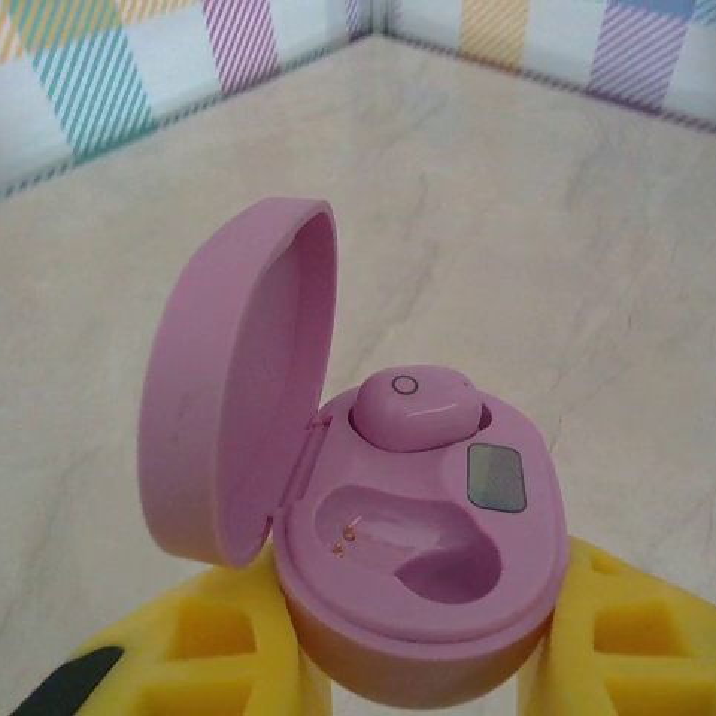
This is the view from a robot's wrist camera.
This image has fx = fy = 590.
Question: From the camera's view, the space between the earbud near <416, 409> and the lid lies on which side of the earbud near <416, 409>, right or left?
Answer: left

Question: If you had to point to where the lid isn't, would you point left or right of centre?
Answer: right

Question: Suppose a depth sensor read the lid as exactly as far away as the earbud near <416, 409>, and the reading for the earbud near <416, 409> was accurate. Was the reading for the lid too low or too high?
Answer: too high

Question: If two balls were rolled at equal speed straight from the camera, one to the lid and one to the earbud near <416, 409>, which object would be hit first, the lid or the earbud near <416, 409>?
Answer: the lid

